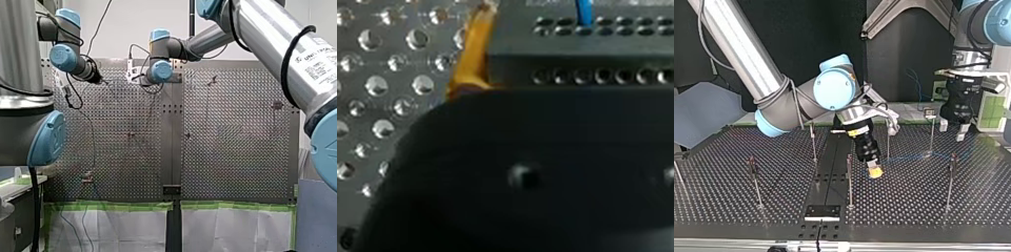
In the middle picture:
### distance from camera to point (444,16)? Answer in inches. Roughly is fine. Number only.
10

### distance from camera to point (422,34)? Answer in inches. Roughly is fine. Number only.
10

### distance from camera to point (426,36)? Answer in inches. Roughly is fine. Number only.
10

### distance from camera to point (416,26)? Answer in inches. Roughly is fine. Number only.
10

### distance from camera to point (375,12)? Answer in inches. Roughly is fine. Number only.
10

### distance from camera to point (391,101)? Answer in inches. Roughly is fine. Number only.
11

